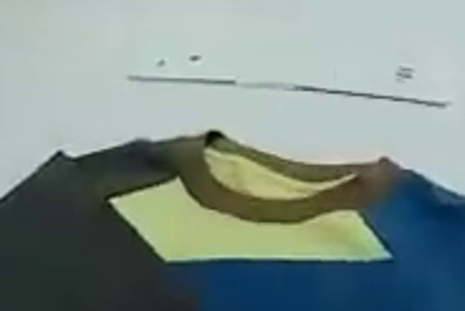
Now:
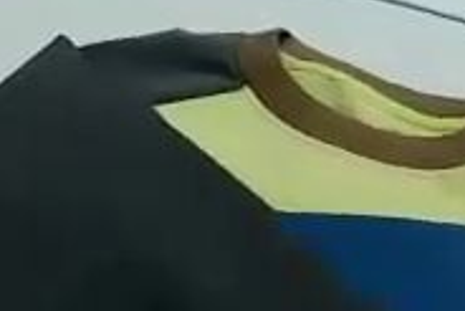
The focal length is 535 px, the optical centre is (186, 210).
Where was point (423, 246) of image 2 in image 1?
[266, 278]
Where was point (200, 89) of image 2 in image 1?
[144, 183]
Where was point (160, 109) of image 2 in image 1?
[113, 201]
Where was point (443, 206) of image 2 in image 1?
[297, 247]
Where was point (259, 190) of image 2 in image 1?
[160, 250]
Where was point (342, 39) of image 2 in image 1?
[264, 130]
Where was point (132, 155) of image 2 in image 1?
[89, 233]
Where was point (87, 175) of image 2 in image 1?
[58, 247]
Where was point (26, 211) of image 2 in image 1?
[18, 271]
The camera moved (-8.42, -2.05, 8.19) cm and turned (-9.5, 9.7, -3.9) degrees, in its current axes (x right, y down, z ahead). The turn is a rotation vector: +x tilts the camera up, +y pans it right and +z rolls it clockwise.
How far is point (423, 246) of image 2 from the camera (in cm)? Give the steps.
Match in image 1: (266, 278)
Lens distortion: too large to triangulate
Estimated depth ~ 16.5 cm
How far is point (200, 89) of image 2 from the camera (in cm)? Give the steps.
Match in image 1: (144, 183)
Lens distortion: small
With the camera's turn undone = (144, 183) rotated by (9.5, -9.7, 3.9) degrees = (54, 84)
Shift in x = 54 - 200 = -146 px
Pixels from centre = 54 - 186 = -132 px
Depth = (focal length * move right - pixels from centre * move ahead) / shift = (535 * (-8.42) - (-132) * 8.19) / (-146) = (-4504.7 - (-1081.08)) / (-146) = -3423.62 / (-146) = 23.4 cm
